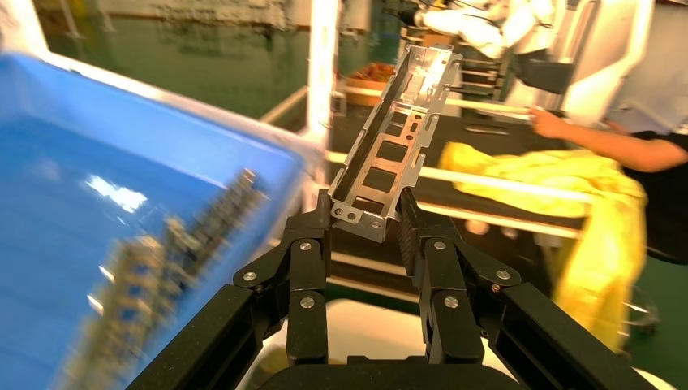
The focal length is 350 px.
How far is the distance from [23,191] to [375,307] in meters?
0.505

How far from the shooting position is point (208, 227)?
0.918 ft

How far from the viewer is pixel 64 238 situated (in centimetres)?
27.9

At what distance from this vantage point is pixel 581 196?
91.5cm

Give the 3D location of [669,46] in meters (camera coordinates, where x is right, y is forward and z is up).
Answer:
(2.105, 2.274, 0.988)

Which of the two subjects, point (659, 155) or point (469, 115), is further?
point (469, 115)

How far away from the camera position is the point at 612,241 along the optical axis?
35.67 inches

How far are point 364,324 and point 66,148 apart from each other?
47.7 centimetres

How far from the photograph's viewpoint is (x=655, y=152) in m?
1.035

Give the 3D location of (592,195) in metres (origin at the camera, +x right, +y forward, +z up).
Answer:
(0.655, 0.925, 0.010)

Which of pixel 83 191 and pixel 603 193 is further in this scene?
pixel 603 193

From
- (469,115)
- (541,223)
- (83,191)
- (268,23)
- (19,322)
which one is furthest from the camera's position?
(268,23)

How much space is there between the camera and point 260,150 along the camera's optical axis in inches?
13.68

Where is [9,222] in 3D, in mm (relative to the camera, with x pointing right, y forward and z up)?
(-267, 279, -18)

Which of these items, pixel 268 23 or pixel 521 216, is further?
pixel 268 23

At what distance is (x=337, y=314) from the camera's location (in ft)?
1.996

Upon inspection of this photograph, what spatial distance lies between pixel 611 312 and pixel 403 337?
732 millimetres

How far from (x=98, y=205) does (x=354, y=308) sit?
16.96 inches

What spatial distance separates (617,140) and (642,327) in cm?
103.7

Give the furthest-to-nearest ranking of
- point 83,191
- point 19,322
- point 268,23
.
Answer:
point 268,23 > point 83,191 > point 19,322

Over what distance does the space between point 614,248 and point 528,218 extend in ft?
0.737

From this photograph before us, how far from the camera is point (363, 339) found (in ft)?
1.881

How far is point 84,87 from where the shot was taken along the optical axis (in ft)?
1.211
